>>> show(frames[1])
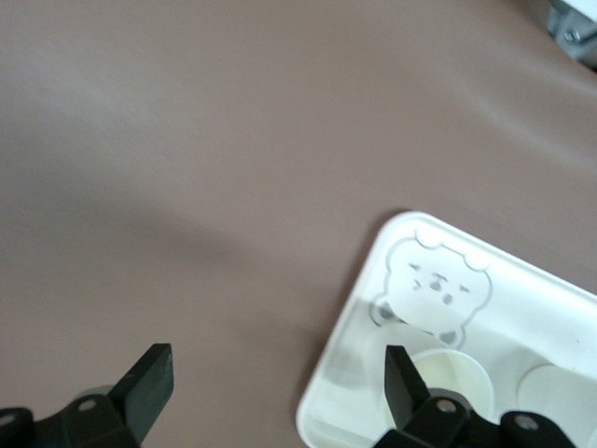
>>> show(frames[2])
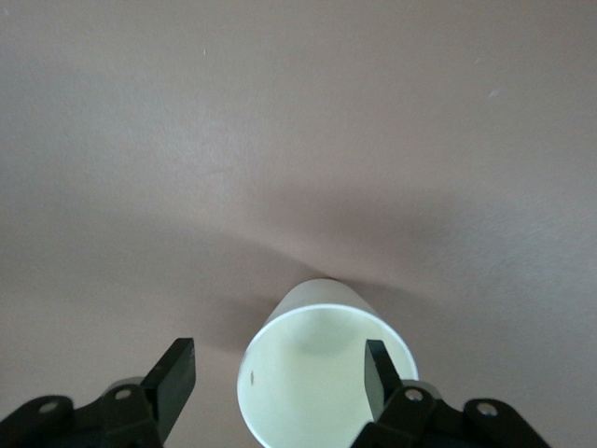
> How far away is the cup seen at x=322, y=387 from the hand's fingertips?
approx. 57mm
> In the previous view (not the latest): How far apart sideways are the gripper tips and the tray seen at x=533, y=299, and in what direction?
right by 218mm
